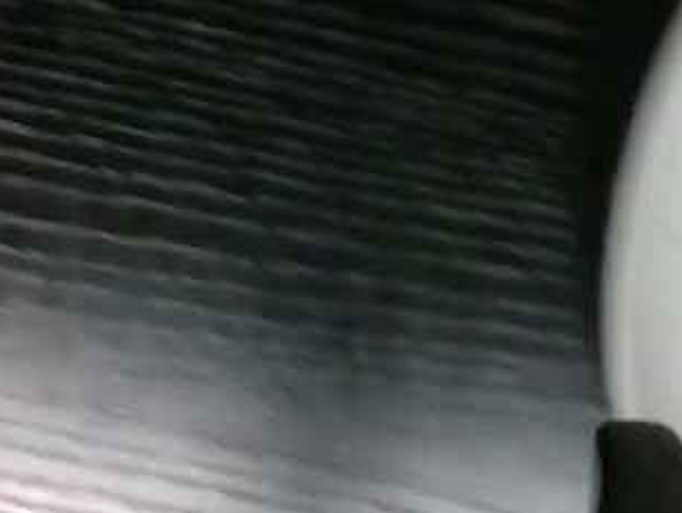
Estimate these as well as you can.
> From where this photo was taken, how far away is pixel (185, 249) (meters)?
about 0.222 meters
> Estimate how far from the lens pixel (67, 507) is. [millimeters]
about 233 millimeters
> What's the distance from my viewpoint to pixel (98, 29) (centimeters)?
about 21.0 centimeters
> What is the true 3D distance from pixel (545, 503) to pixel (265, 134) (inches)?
about 3.2 inches
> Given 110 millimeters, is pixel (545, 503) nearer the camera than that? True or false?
false
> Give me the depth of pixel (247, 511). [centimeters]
about 23.4 centimeters
